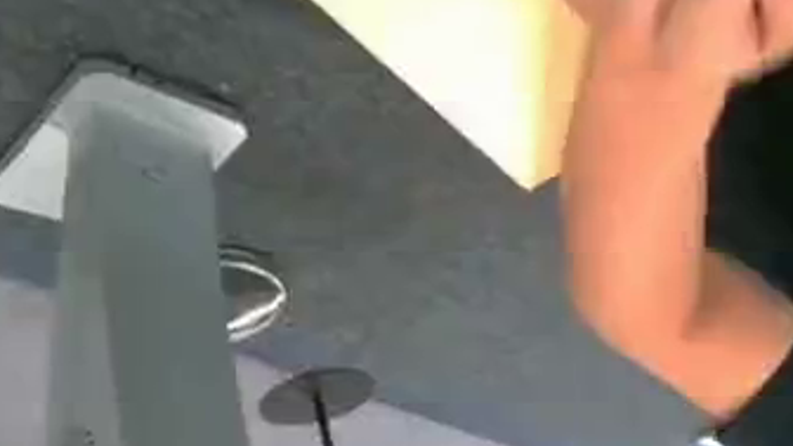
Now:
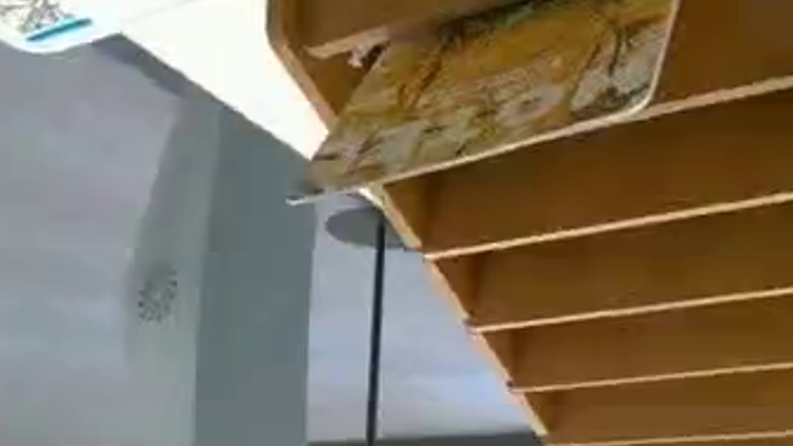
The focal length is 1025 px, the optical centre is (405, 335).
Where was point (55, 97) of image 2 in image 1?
out of view
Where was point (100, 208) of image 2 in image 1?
out of view
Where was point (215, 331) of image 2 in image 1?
out of view
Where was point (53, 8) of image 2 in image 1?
out of view
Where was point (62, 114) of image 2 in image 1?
out of view
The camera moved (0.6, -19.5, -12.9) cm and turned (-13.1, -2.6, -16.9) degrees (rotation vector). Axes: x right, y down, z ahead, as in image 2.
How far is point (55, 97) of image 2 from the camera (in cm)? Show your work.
In image 1: out of view, so can't triangulate
Depth ~ 200.1 cm
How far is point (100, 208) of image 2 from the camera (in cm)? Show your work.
In image 1: out of view, so can't triangulate
Depth ~ 254.9 cm
